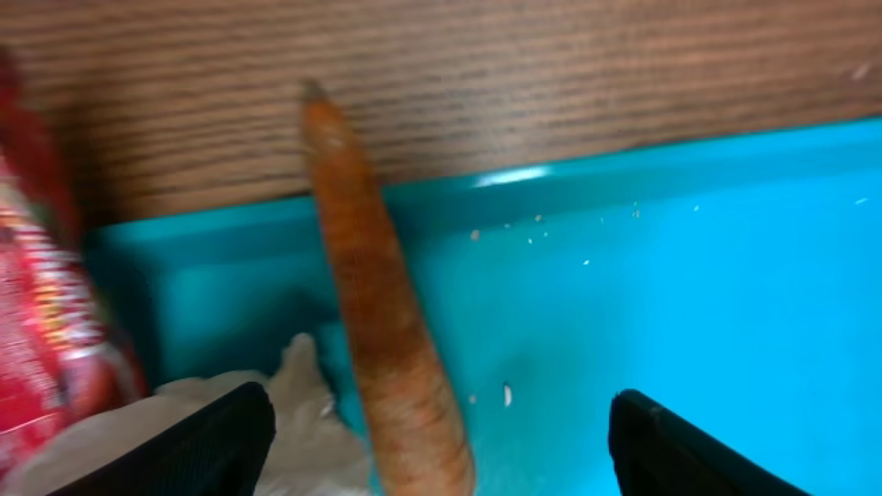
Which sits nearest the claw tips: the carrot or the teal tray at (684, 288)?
the carrot

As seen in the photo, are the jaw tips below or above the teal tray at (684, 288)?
below

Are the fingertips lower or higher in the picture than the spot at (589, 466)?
higher

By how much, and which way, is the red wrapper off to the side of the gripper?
left: 0.085 metres

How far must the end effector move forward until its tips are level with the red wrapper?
0.008 metres

